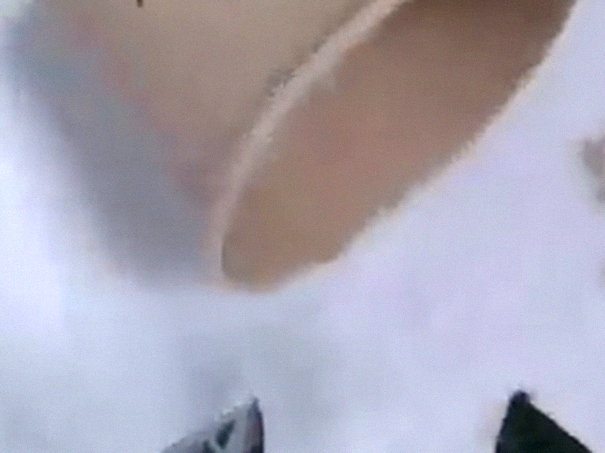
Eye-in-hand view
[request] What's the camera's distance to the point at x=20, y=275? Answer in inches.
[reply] 7.9
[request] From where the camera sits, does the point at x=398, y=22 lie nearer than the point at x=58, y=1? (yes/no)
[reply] No
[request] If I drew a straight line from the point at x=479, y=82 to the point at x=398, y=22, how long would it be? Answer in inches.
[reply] 0.7
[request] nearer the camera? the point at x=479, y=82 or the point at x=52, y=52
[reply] point at x=479, y=82
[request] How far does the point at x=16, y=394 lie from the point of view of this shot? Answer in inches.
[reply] 7.9
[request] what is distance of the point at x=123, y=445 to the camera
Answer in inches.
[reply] 7.6
